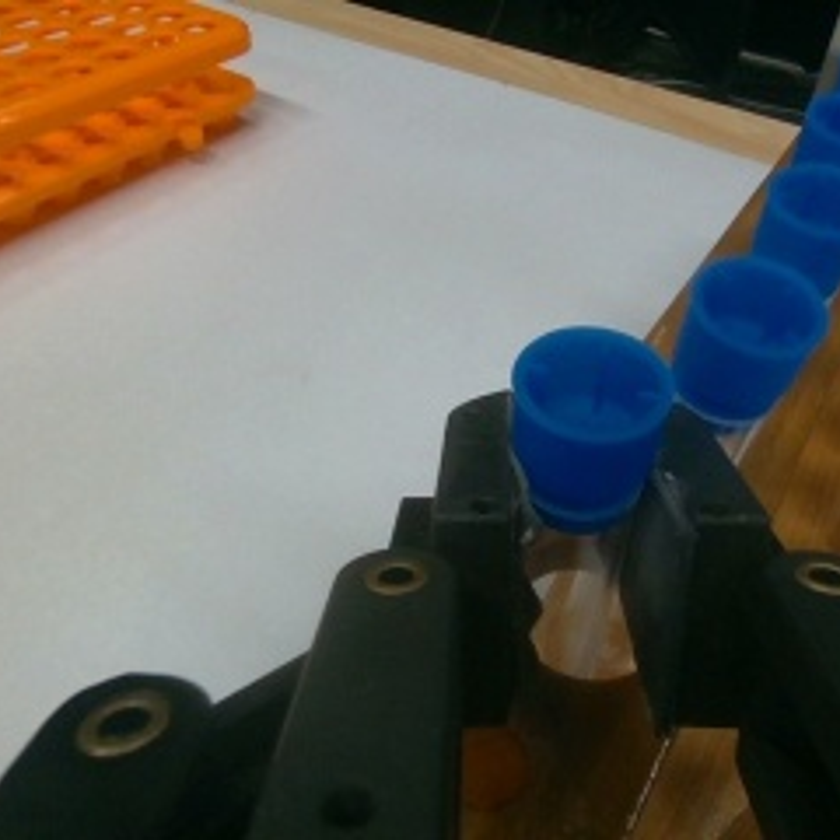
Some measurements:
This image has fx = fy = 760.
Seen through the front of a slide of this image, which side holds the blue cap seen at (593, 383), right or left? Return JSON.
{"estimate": "right"}
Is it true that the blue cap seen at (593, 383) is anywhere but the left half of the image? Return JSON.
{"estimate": "yes"}
